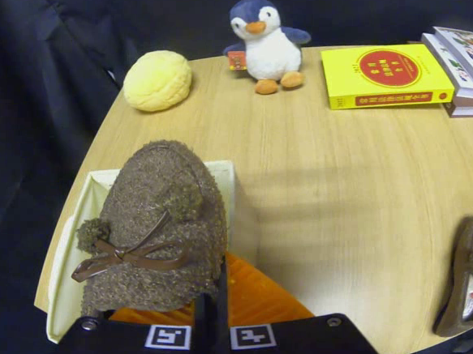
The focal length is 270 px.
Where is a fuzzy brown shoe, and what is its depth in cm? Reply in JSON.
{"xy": [157, 226], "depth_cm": 12.1}
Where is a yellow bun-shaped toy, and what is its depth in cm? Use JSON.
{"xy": [157, 80], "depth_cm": 54.4}
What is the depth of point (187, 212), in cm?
12.6
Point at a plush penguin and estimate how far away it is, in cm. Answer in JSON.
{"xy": [267, 46], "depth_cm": 49.9}
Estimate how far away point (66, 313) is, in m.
0.213
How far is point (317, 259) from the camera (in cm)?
32.4
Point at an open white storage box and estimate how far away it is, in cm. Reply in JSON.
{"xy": [64, 266], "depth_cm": 24.4}
